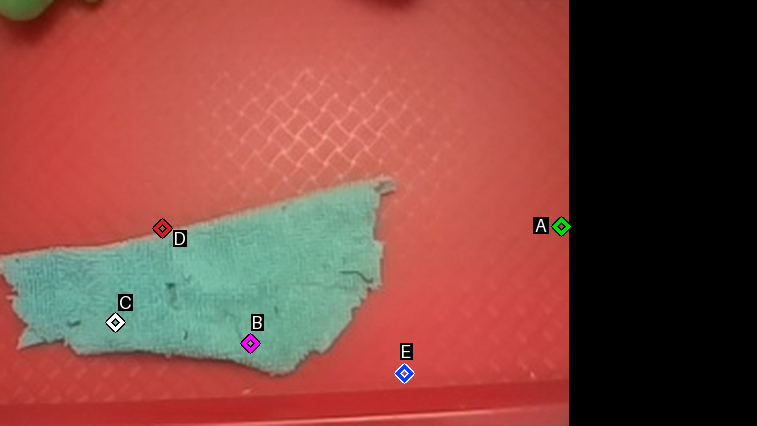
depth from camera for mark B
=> 27.9 cm
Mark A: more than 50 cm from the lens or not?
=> No
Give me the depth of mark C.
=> 28.2 cm
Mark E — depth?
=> 28.0 cm
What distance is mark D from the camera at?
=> 29.1 cm
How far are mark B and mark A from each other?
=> 14.4 cm
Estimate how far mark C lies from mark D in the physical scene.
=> 4.4 cm
